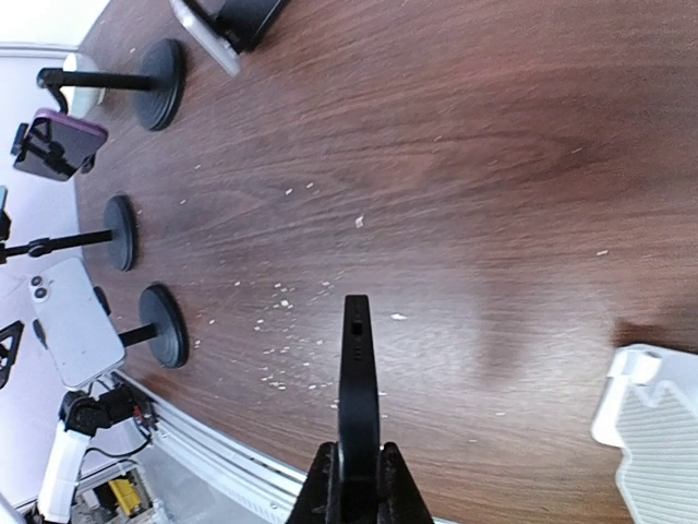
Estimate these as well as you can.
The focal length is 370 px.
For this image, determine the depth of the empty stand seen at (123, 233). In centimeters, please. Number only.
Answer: 43.9
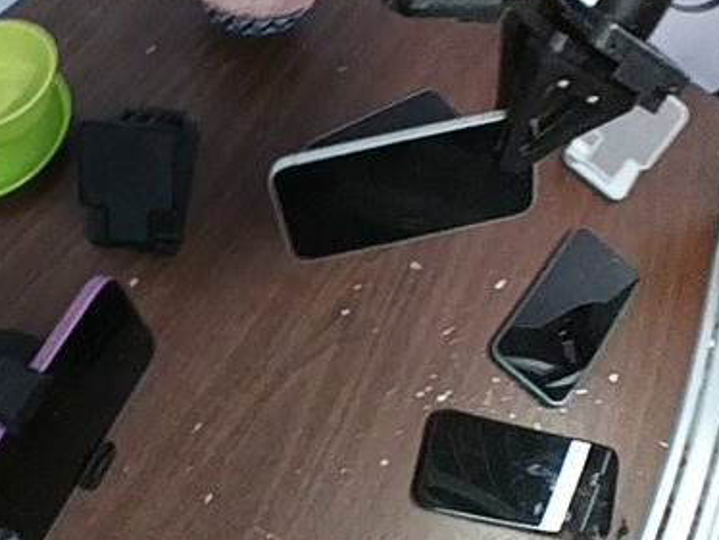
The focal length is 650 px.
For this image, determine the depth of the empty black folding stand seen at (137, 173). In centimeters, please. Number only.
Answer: 39.9
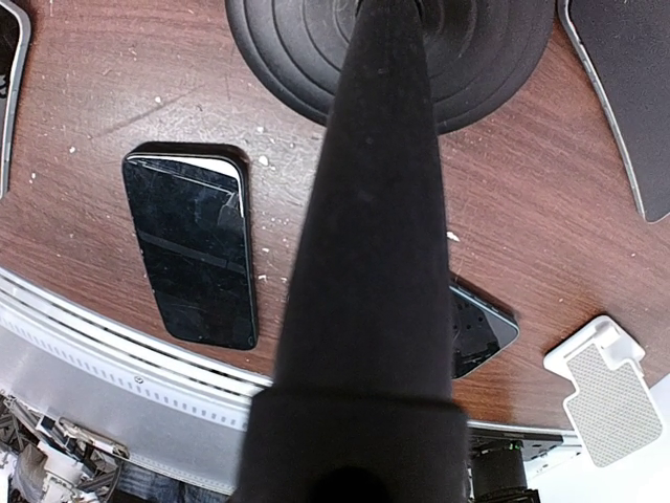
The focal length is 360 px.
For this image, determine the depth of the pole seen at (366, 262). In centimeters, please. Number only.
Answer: 3.8
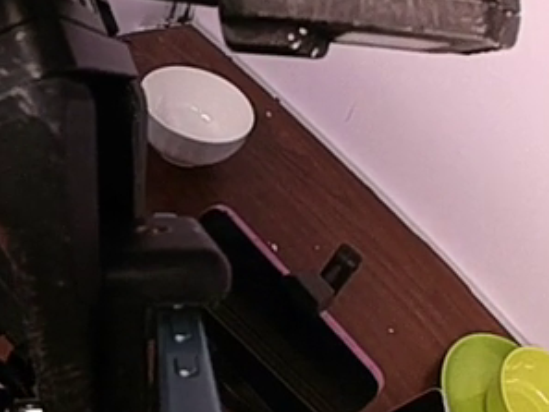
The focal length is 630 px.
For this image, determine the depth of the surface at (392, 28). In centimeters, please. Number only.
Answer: 9.7
